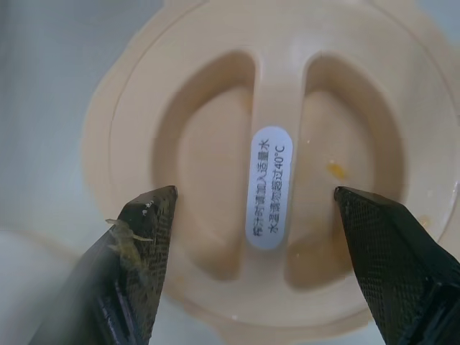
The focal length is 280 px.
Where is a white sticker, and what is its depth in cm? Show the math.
Pixel: (272, 143)
Edge pixels: (264, 249), (273, 126)
Span in the image = sqrt((273 - 264)**2 + (249 - 126)**2) = 123 px
Real span ~ 4.1 cm
Distance = focal length * real span / span in the image = 280 * 4.1 / 123 = 9.3 cm
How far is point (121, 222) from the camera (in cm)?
6.9
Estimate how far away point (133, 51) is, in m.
0.098
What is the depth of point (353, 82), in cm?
9.0
